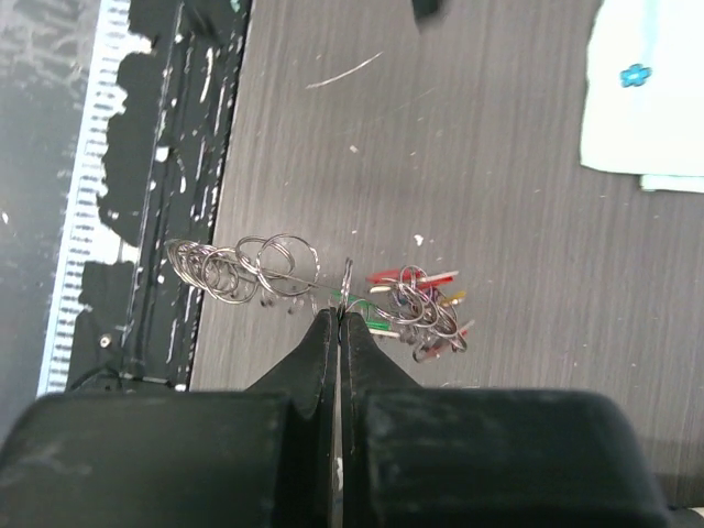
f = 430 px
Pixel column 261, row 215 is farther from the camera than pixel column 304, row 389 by 32.1 cm.
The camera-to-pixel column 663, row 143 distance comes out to 43.1 cm.
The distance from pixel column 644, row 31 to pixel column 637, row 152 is 12.0 cm.
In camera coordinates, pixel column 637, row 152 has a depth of 43.0 cm.
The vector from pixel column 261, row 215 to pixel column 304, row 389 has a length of 33.6 cm.
